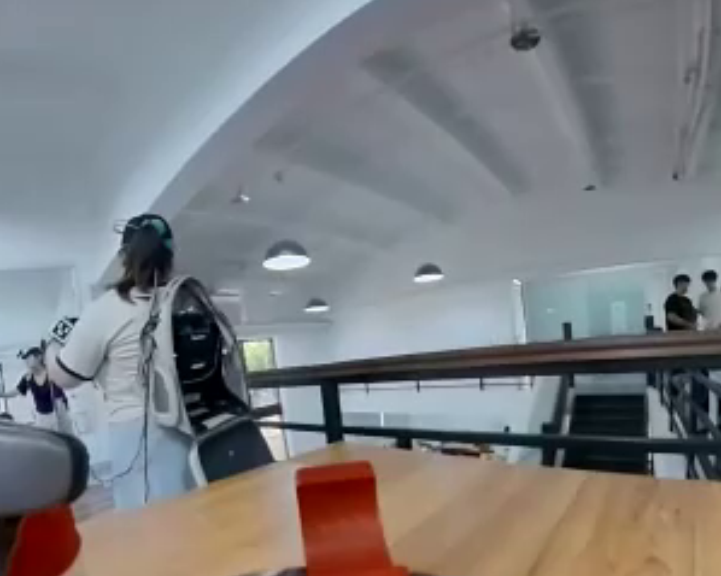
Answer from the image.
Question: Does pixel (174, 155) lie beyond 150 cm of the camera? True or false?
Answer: true

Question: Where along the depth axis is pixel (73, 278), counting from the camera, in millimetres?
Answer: 3349 mm

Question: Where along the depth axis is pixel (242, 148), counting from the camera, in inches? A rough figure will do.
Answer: 74 in

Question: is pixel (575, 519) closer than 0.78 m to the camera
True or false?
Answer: true

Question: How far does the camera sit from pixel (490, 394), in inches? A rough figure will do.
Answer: 223 in

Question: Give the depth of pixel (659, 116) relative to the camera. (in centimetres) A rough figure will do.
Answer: 363 cm

